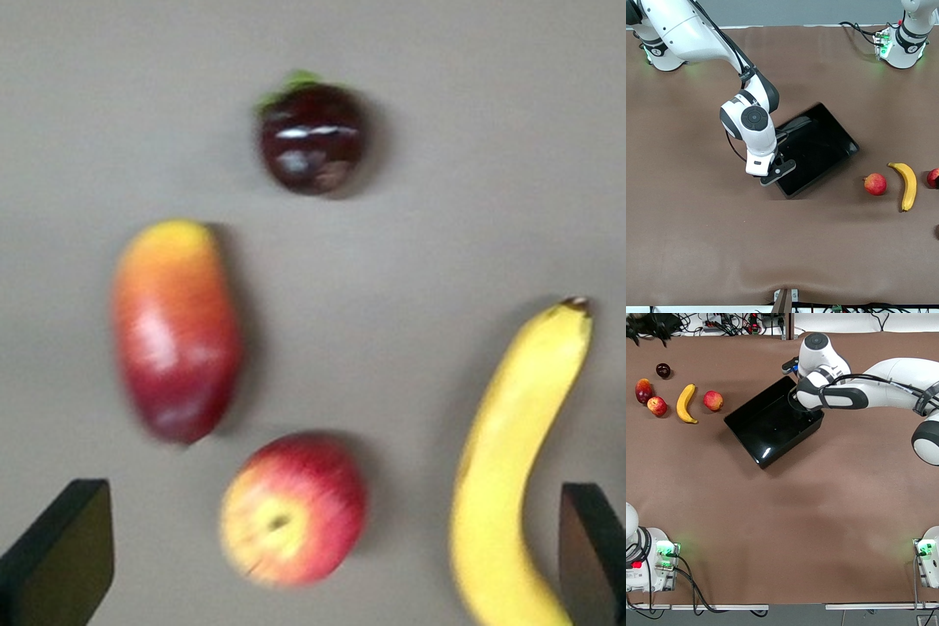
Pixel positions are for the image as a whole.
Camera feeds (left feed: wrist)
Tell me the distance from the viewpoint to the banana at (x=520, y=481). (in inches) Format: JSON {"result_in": 15}
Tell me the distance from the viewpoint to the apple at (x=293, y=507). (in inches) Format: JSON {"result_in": 15}
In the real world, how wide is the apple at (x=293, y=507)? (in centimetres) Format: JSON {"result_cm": 7}
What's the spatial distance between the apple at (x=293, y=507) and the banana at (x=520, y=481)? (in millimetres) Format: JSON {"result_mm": 114}
